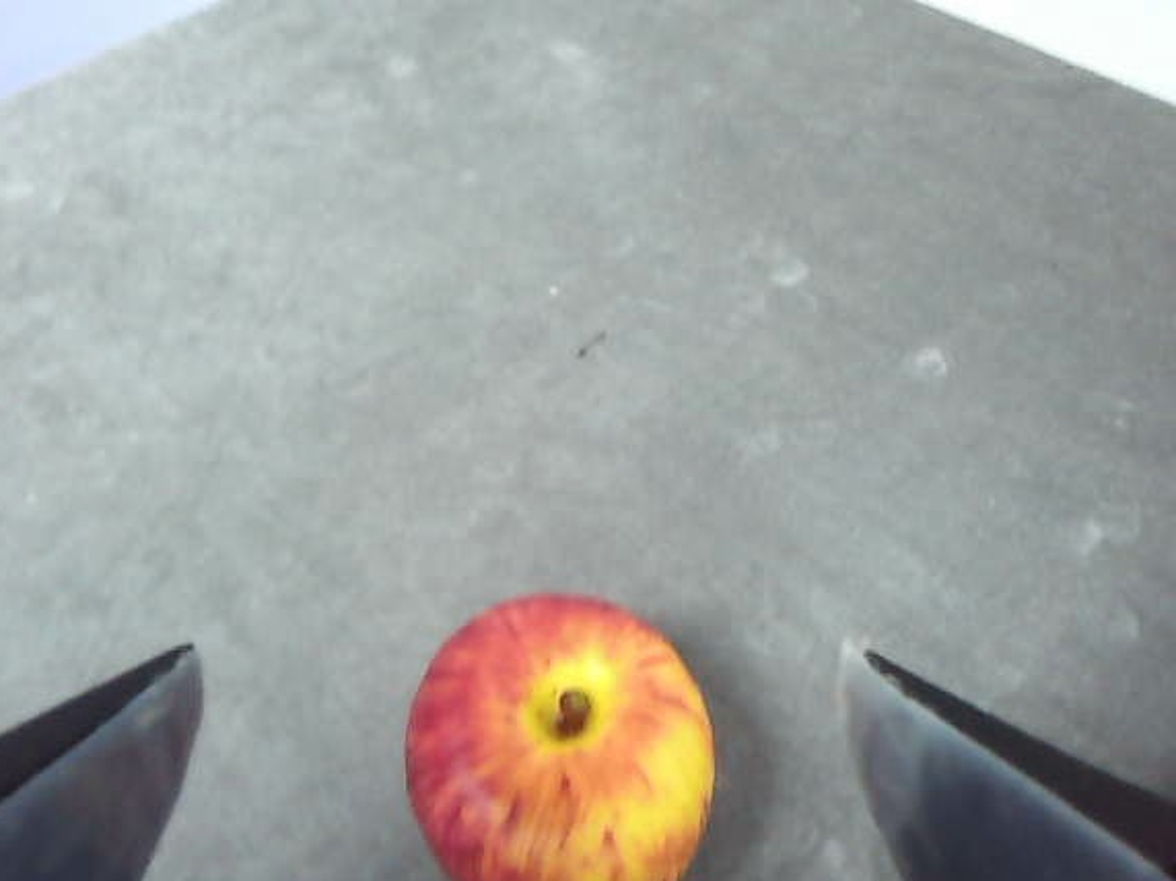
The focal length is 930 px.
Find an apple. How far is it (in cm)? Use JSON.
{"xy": [561, 752], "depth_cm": 19.4}
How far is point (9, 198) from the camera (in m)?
0.420
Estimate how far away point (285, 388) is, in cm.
34.4
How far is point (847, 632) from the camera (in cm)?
27.1
